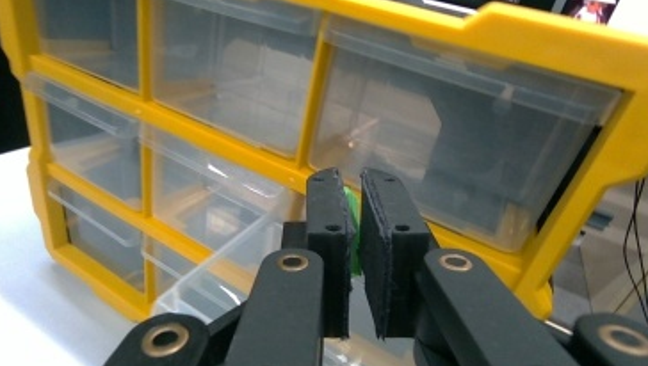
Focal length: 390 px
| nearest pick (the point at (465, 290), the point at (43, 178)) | the point at (465, 290) |
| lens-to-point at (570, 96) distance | 14.0 cm |
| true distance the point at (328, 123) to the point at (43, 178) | 28.7 cm |
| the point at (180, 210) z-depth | 27.9 cm |
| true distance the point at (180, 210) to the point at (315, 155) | 12.7 cm |
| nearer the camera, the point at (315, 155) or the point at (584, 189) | the point at (584, 189) |
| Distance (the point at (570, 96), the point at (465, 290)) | 11.2 cm |
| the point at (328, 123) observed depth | 19.9 cm |
